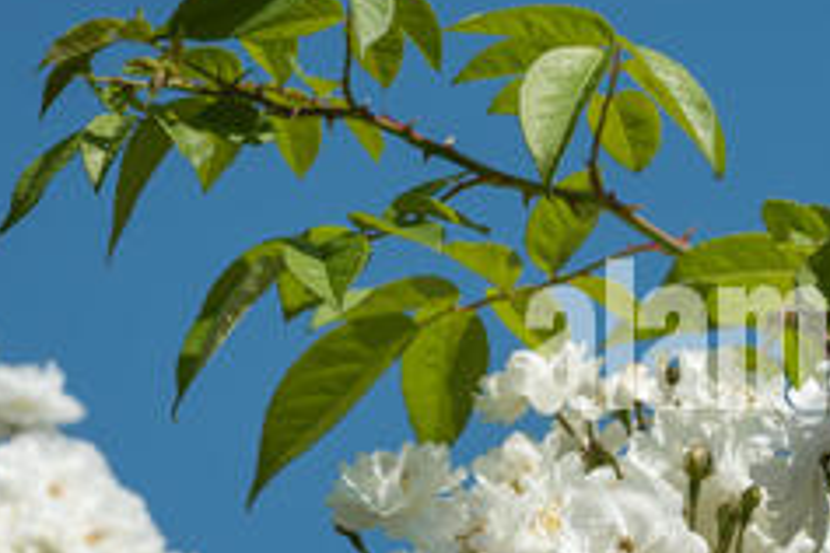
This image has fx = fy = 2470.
true distance the spot at (513, 530) to the green leaflet seen at (327, 390): 62 mm
true distance the spot at (821, 397) to the spot at (365, 337): 113 mm
measured depth of the green leaflet seen at (327, 390): 558 mm
the spot at (513, 530) range from camera: 528 mm
the spot at (365, 337) depth from viewpoint: 566 mm
camera-to-spot at (190, 99) distance: 573 mm
